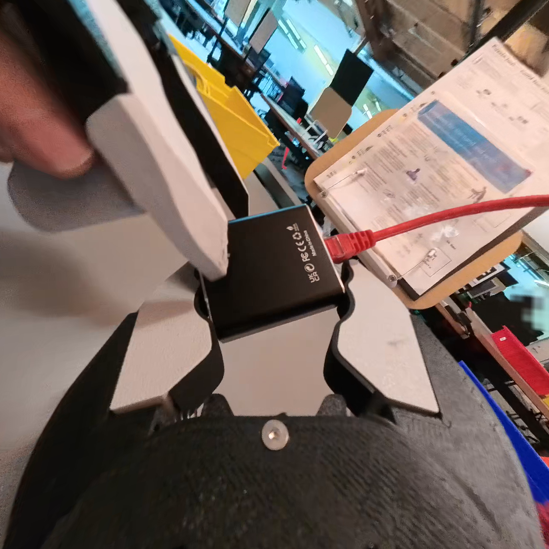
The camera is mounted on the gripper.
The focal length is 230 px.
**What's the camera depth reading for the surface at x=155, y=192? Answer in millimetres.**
66 mm.

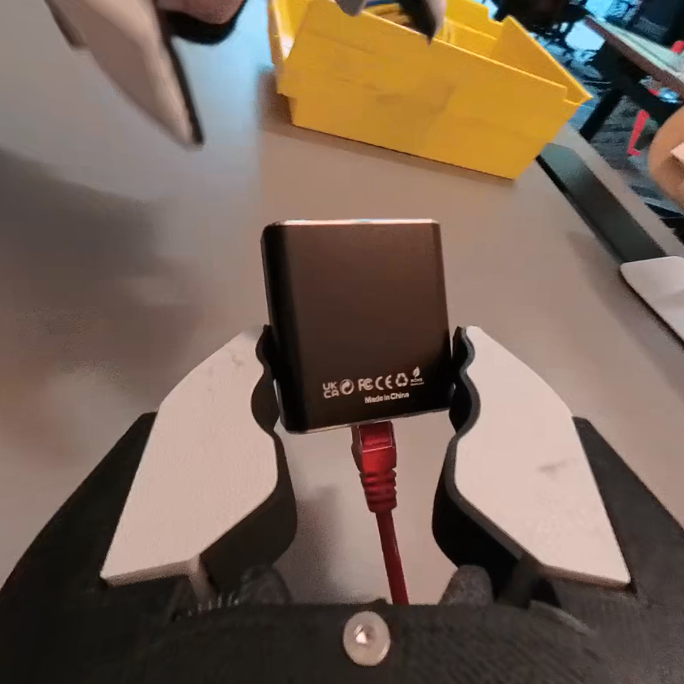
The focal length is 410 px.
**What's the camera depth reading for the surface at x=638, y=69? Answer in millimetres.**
1686 mm.

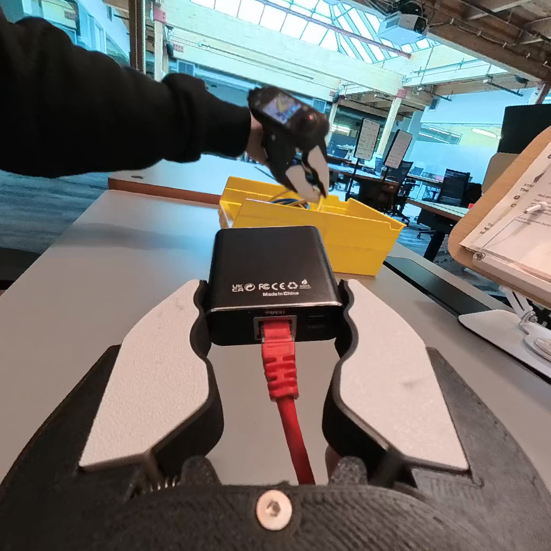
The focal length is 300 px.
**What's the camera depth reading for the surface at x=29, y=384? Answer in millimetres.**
201 mm.

